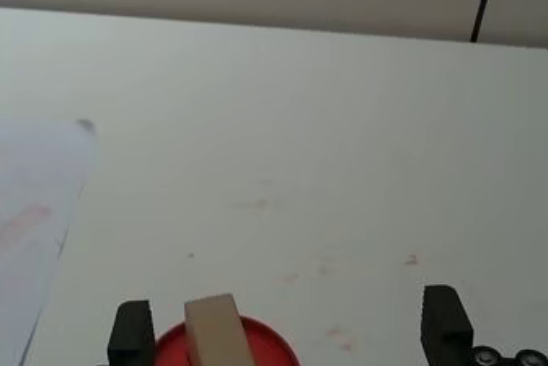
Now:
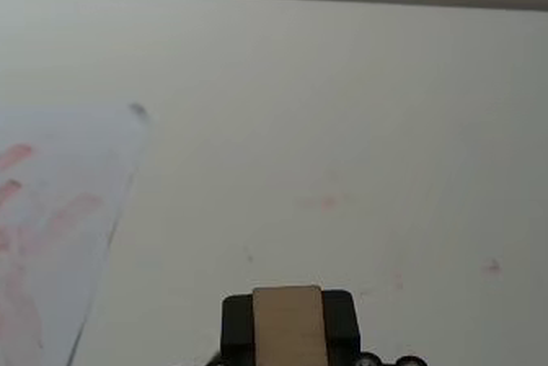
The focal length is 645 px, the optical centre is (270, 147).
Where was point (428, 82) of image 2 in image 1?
[360, 106]
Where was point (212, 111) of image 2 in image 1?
[159, 129]
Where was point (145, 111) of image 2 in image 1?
[94, 128]
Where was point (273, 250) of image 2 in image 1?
[218, 257]
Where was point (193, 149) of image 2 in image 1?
[140, 163]
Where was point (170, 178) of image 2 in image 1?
[118, 190]
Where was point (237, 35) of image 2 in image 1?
[182, 58]
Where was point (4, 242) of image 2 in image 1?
out of view
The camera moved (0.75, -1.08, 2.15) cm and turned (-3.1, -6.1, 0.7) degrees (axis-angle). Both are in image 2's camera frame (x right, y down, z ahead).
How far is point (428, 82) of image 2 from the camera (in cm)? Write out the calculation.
Match in image 1: (360, 106)
Lens distortion: small
Without the rotation = (360, 106) rotated by (3.1, 6.1, -0.7) degrees = (431, 68)
Parallax in y = 68 - 82 = -14 px
Pixels from centre = 68 - 147 = -79 px
Depth = (focal length * move down - pixels from centre * move ahead) / parallax = (645 * (-1.08) - (-79) * 2.15) / (-14) = (-696.6 - (-169.85)) / (-14) = -526.75 / (-14) = 37.6 cm
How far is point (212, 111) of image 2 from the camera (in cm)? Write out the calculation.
Match in image 1: (159, 129)
Lens distortion: small
Without the rotation = (159, 129) rotated by (3.1, 6.1, -0.7) degrees = (228, 95)
Parallax in x = 228 - 212 = 16 px
Pixels from centre = 228 - 270 = -42 px
Depth = (focal length * move right - pixels from centre * move ahead) / parallax = (645 * 0.75 - (-42) * 2.15) / 16 = (483.75 - (-90.3)) / 16 = 574.05 / 16 = 35.9 cm
